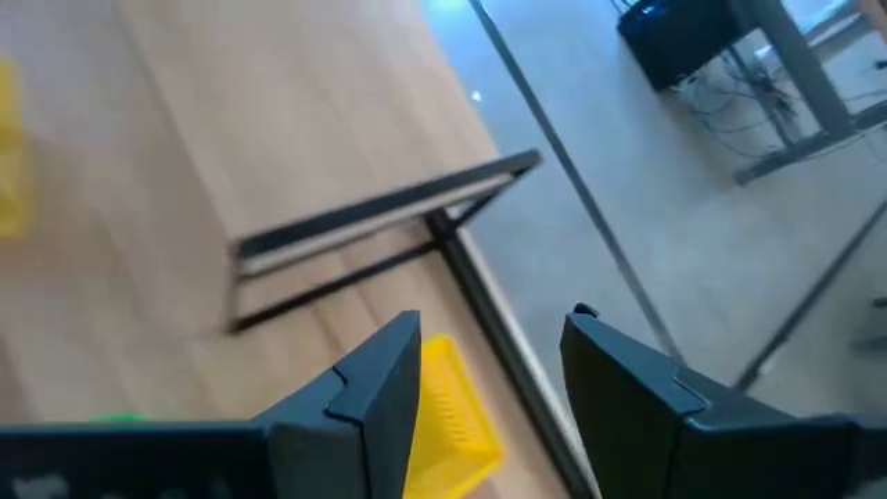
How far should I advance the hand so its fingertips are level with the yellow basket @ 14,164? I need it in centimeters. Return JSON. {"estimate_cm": 21.9}
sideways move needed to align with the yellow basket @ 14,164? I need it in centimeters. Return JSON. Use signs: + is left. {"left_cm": 32.0}
